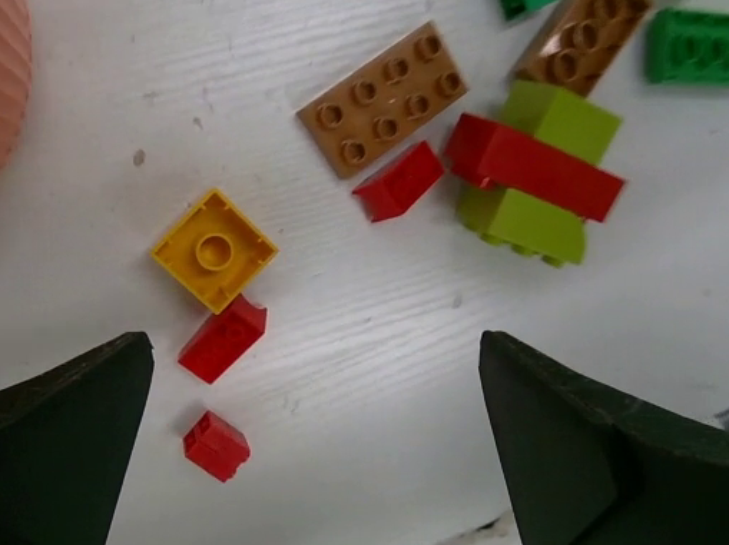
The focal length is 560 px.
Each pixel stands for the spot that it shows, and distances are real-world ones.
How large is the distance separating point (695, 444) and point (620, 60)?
237mm

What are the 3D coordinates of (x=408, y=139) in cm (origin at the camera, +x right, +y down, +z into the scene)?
(1.8, -5.4, 23.1)

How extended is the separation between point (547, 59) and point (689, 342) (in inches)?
6.77

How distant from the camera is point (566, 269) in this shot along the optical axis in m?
0.27

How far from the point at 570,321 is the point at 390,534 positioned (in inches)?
5.22

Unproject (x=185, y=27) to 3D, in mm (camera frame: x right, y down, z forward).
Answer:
(-64, -87, 197)

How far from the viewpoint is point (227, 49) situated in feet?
0.67

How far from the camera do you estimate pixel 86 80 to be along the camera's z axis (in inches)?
7.39

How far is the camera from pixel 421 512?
0.26 m

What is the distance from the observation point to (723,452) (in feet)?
0.22

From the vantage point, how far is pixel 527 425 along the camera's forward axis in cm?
11.6

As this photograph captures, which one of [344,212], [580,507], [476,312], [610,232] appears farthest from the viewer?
[610,232]

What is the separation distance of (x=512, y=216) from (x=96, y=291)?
0.517ft

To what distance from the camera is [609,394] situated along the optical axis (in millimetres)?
98

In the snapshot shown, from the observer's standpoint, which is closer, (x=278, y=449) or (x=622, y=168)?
(x=278, y=449)

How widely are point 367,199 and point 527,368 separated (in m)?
0.12

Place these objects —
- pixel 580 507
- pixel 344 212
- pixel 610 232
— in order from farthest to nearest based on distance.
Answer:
1. pixel 610 232
2. pixel 344 212
3. pixel 580 507

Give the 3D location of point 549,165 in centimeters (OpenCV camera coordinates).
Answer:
(6.9, -4.0, 21.4)

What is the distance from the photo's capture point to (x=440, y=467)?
0.857 ft

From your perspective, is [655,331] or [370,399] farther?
[655,331]

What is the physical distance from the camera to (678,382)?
0.31 m

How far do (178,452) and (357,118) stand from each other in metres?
0.15

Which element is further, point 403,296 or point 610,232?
point 610,232
